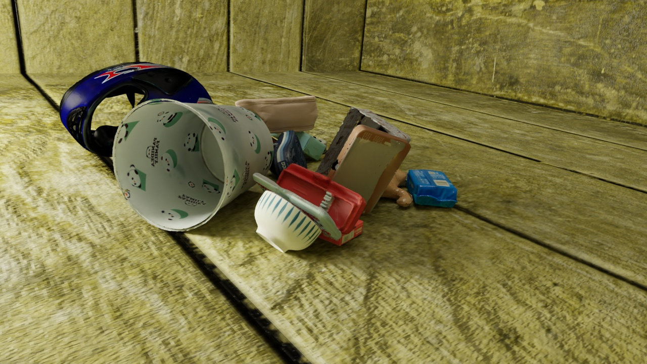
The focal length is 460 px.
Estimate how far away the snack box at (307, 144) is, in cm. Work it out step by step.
Opposite edges: (272, 133), (323, 155)
True size ≈ 15.7 cm
Size in pixels = √((323 - 272)² + (155 - 133)²) = 56 px
Distance = focal length × true size / size in pixels = 460 × 15.7 / 56 = 129.0 cm
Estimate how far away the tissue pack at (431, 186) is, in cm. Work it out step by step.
Opposite edges: (407, 189), (457, 189)
True size ≈ 11.2 cm
Size in pixels = 457 - 407 = 50 px
Distance = focal length × true size / size in pixels = 460 × 11.2 / 50 = 103.0 cm
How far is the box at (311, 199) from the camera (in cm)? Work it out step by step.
Opposite edges: (255, 173), (341, 245)
True size ≈ 19.7 cm
Size in pixels = √((341 - 255)² + (245 - 173)²) = 112 px
Distance = focal length × true size / size in pixels = 460 × 19.7 / 112 = 80.9 cm
